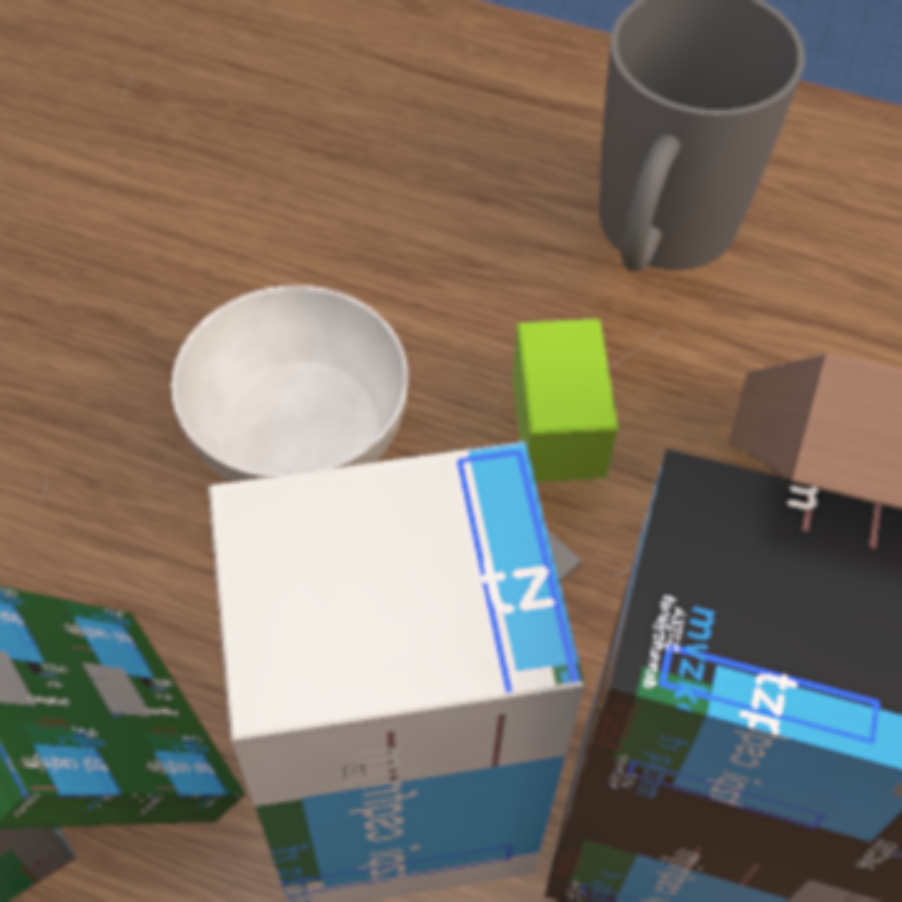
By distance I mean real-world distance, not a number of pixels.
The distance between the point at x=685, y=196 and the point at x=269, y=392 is 0.194 m.
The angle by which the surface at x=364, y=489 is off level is 0 degrees.
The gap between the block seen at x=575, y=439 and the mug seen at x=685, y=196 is 0.031 m.
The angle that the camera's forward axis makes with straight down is 33 degrees.
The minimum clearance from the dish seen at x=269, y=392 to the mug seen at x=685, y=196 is 0.102 m.
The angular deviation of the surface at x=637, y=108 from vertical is 1 degree.
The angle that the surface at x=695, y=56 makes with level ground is 87 degrees.
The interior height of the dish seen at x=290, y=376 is 0.035 m.
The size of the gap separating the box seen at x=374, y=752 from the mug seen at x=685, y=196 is 0.180 m.
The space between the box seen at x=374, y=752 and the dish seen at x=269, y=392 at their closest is 0.080 m.
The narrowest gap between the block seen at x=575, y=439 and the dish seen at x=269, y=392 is 0.046 m.
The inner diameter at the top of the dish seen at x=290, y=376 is 0.091 m.
